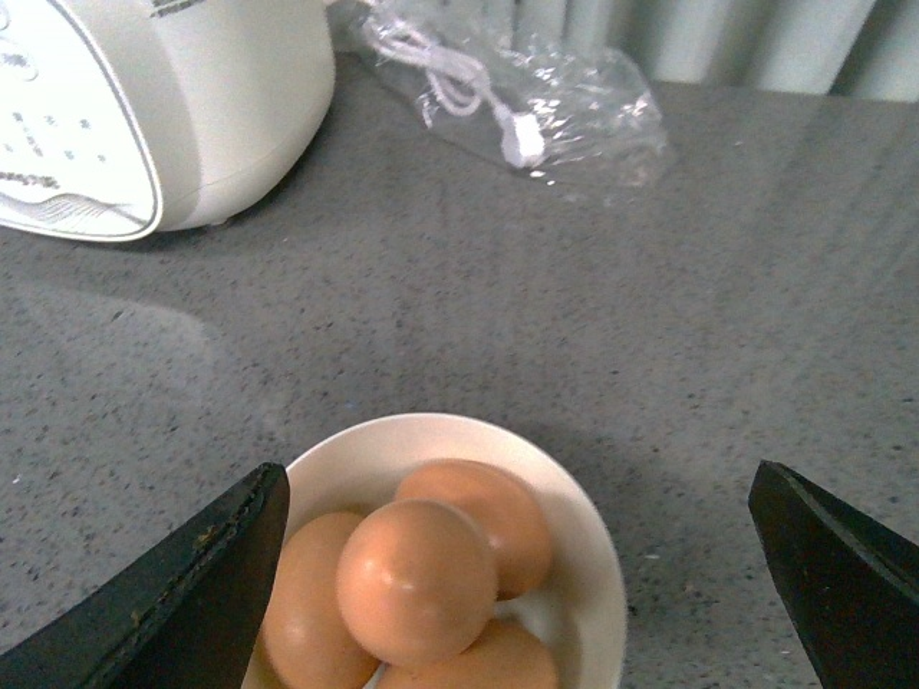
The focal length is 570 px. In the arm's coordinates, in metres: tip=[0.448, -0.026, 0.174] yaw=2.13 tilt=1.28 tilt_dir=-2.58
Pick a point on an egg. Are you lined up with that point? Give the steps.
Egg: at (417, 566)
Where the gripper would land if lowered vertically: (491, 598)
Offset right in the image: about -0.017 m
Offset up in the image: about 0.003 m
Image right, in the arm's axes = (cos(yaw), sin(yaw)) = (cos(2.13), sin(2.13)) = (-0.531, 0.848)
Image up, in the arm's axes = (-sin(yaw), cos(yaw)) = (-0.848, -0.531)
Move = offset right * image right + offset up * image up = -0.017 * (-0.531, 0.848) + 0.003 * (-0.848, -0.531) = (0.006, -0.016) m
New position = tip + move = (0.448, -0.026) + (0.006, -0.016) = (0.454, -0.042) m
Distance to move = sqrt(0.006^2 + (-0.016)^2) = 0.017 m
Lined up (within 0.02 m)? 0.017 < 0.02, so yes
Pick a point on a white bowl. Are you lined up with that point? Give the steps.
White bowl: at (355, 470)
Where the gripper would land if lowered vertically: (491, 598)
Offset right in the image: about -0.044 m
Offset up in the image: about 0.054 m
Image right, in the arm's axes = (cos(yaw), sin(yaw)) = (cos(2.13), sin(2.13)) = (-0.531, 0.848)
Image up, in the arm's axes = (-sin(yaw), cos(yaw)) = (-0.848, -0.531)
Move = offset right * image right + offset up * image up = -0.044 * (-0.531, 0.848) + 0.054 * (-0.848, -0.531) = (-0.022, -0.066) m
New position = tip + move = (0.448, -0.026) + (-0.022, -0.066) = (0.426, -0.092) m
Distance to move = sqrt((-0.022)^2 + (-0.066)^2) = 0.070 m
Lined up (within 0.02 m)? 0.070 >= 0.02, so no
